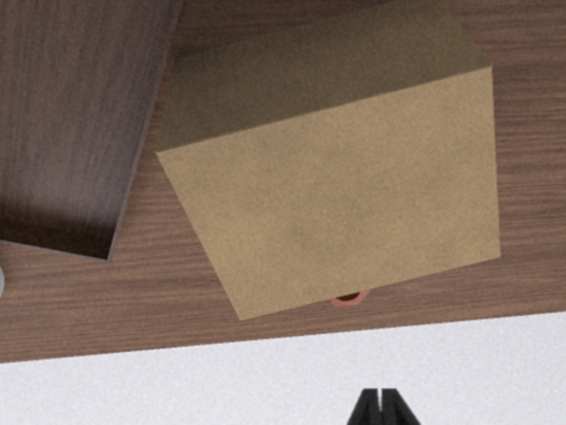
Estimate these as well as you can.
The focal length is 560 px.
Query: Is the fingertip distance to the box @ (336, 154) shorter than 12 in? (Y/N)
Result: Y
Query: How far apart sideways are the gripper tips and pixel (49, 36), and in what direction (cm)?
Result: left 17.2
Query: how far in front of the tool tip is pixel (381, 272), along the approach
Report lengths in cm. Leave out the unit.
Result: 15.4
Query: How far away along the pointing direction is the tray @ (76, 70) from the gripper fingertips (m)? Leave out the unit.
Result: 0.203
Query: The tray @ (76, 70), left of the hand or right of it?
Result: left
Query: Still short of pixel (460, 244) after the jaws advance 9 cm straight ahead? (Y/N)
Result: Y
